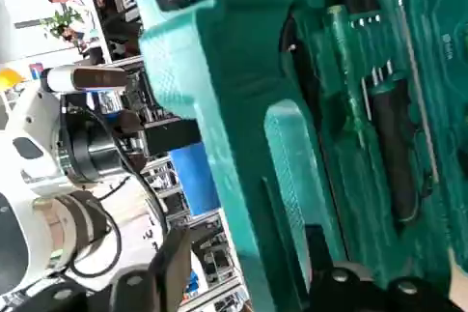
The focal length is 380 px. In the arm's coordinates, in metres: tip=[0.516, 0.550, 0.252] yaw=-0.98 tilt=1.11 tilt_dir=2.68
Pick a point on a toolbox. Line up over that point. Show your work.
Toolbox: pixel (358, 60)
Spot straight below the gripper: (305, 212)
Offset right in the picture ≈ -0.040 m, after correcting for the viewing angle (in raw pixels, the point is right of the landing spot)
Offset up in the picture ≈ 0.043 m
Picture right, in the arm's axes = (cos(yaw), sin(yaw)) = (cos(-0.98), sin(-0.98)) = (0.557, -0.830)
Picture up, in the arm's axes = (-sin(yaw), cos(yaw)) = (0.830, 0.557)
Move = offset right * picture right + offset up * picture up = -0.040 * (0.557, -0.830) + 0.043 * (0.830, 0.557) = (0.013, 0.057) m
New position = tip + move = (0.516, 0.550) + (0.013, 0.057) = (0.529, 0.607) m
Length of the move = sqrt(0.013^2 + 0.057^2) = 0.058 m
Lined up already (within 0.02 m)? 0.058 >= 0.02, so no
